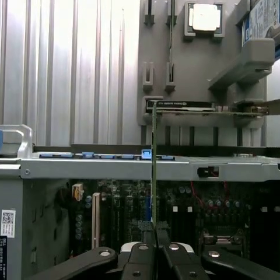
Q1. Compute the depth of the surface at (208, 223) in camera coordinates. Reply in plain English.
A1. Roughly 0.355 m from the viewpoint.

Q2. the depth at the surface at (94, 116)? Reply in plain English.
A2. About 0.381 m.

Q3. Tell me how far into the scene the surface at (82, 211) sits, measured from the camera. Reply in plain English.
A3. 0.358 m, roughly.

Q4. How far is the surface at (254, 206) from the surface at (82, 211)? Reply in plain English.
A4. 0.269 m or so.

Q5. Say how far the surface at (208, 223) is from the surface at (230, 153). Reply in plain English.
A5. About 0.115 m apart.

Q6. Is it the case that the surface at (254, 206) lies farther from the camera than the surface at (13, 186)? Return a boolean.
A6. true

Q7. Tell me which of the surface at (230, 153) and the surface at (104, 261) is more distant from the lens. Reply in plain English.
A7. Farther: the surface at (230, 153)

